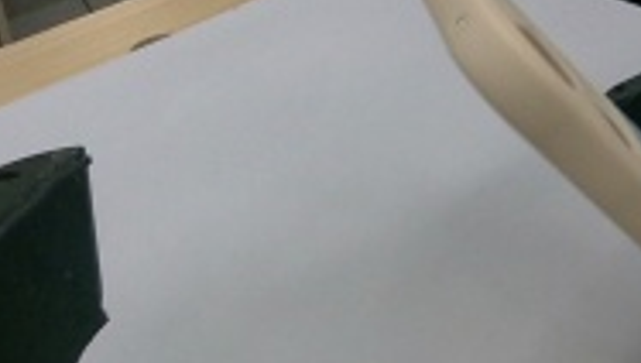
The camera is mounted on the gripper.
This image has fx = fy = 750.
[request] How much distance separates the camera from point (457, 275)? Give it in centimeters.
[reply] 32.0 centimeters
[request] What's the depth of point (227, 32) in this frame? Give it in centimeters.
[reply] 47.8 centimeters
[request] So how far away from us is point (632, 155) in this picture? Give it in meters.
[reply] 0.139 meters
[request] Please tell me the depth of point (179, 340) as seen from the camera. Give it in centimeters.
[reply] 29.6 centimeters
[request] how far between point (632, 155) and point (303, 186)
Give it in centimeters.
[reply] 23.6 centimeters
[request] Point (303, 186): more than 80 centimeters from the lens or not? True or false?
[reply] false
